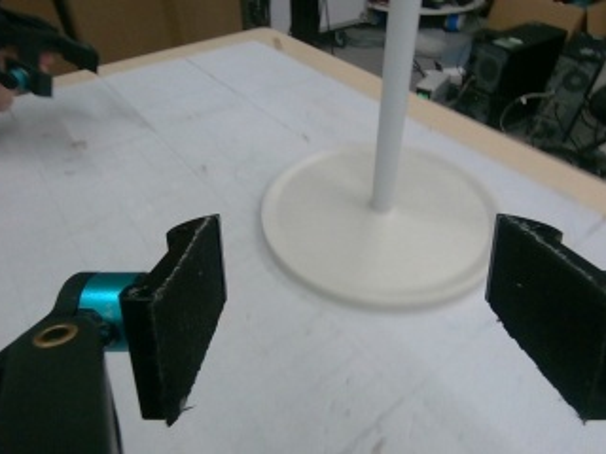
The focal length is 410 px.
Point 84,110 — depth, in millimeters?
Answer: 528
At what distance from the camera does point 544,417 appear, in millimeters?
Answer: 230
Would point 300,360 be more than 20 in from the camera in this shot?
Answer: no
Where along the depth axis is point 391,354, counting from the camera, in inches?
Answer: 10.3
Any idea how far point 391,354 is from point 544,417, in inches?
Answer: 3.6
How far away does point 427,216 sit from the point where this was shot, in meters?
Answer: 0.340
